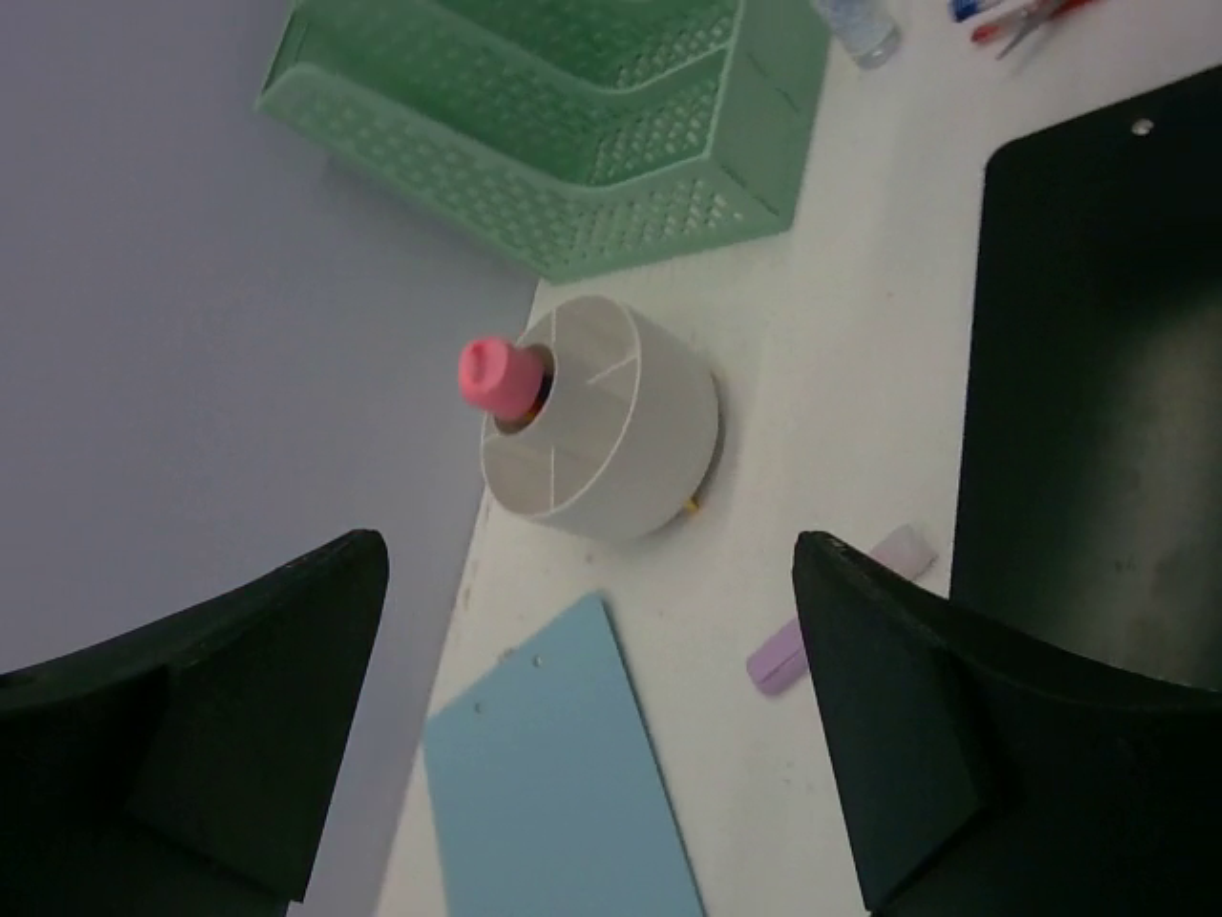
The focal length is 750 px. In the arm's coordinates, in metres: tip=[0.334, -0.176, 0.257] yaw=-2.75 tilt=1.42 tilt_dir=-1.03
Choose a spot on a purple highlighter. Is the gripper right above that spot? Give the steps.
Purple highlighter: pixel (778, 663)
Spot straight below the gripper: (1023, 701)
Gap right in the picture ≈ -0.112 m
Gap up in the picture ≈ 0.032 m
Picture right, in the arm's axes = (cos(yaw), sin(yaw)) = (cos(-2.75), sin(-2.75)) = (-0.924, -0.382)
Picture up, in the arm's axes = (-sin(yaw), cos(yaw)) = (0.382, -0.924)
Move = gap right · picture right + gap up · picture up = -0.112 · (-0.924, -0.382) + 0.032 · (0.382, -0.924) = (0.116, 0.013) m
New position = tip + move = (0.334, -0.176) + (0.116, 0.013) = (0.450, -0.163) m
Distance to move = √(0.116² + 0.013²) = 0.117 m
Lined up (within 0.02 m)? 0.117 ≥ 0.02, so no
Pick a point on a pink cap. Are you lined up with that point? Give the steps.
Pink cap: pixel (499, 373)
Spot straight below the gripper: (1023, 701)
Gap right in the picture ≈ -0.184 m
Gap up in the picture ≈ 0.181 m
Picture right, in the arm's axes = (cos(yaw), sin(yaw)) = (cos(-2.75), sin(-2.75)) = (-0.924, -0.382)
Picture up, in the arm's axes = (-sin(yaw), cos(yaw)) = (0.382, -0.924)
Move = gap right · picture right + gap up · picture up = -0.184 · (-0.924, -0.382) + 0.181 · (0.382, -0.924) = (0.239, -0.097) m
New position = tip + move = (0.334, -0.176) + (0.239, -0.097) = (0.573, -0.273) m
Distance to move = √(0.239² + (-0.097)²) = 0.258 m
Lined up (within 0.02 m)? 0.258 ≥ 0.02, so no
